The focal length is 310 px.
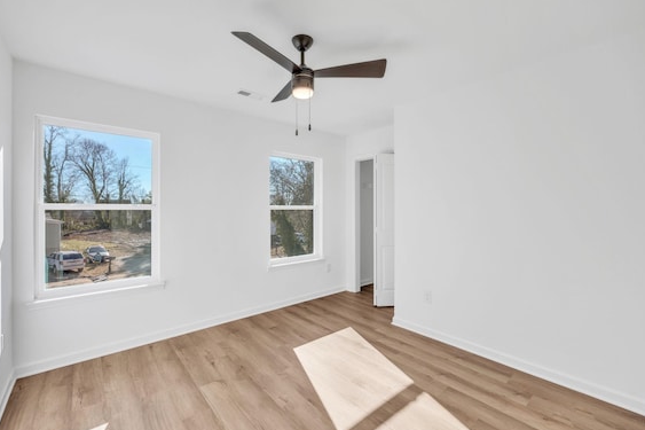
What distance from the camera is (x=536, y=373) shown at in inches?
101

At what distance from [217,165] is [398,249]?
2.33 m

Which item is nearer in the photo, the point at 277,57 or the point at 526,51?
the point at 277,57

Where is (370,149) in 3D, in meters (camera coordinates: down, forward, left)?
(-1.00, 4.76, -0.73)

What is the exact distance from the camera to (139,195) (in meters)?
3.08

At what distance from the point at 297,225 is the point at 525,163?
2.94 m

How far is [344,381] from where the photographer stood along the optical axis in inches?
96.8

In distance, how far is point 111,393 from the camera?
2239 mm

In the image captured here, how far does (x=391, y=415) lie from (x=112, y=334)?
2.58 m

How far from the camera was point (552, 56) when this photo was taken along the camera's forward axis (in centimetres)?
246

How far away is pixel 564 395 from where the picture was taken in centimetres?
232

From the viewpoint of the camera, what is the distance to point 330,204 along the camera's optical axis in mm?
4917

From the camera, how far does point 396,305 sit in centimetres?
363

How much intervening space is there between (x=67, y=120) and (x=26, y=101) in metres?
0.28

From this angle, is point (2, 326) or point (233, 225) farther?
point (233, 225)

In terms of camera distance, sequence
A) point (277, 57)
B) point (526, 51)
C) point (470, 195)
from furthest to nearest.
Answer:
point (470, 195), point (526, 51), point (277, 57)

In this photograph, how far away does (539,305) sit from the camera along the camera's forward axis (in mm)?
2575

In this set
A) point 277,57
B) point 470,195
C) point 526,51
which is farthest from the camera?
point 470,195

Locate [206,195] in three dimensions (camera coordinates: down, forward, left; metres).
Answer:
(-0.22, 3.48, 1.33)

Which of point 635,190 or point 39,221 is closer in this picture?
point 635,190

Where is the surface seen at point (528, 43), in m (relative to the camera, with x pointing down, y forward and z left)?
(-1.24, 2.28, -1.48)

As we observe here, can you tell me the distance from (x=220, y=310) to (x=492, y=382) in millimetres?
2800

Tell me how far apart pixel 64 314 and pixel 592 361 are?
4232 mm
